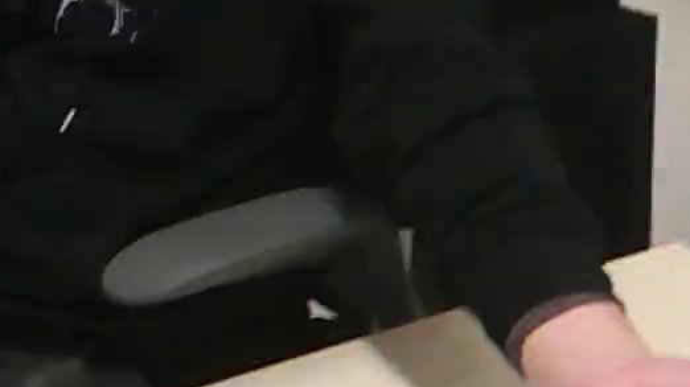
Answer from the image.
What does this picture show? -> A person in a black long-sleeved top is beside a grey chair armrest, with one arm reaching over a light tan surface.
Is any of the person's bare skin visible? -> Yes, some bare skin shows past the end of the sleeve.
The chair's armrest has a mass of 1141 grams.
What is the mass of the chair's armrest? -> 1141 grams
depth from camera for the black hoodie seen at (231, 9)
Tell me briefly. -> The black hoodie seen at (231, 9) appears at a camera distance of 85.9 centimetres.
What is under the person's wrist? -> A light tan surface.
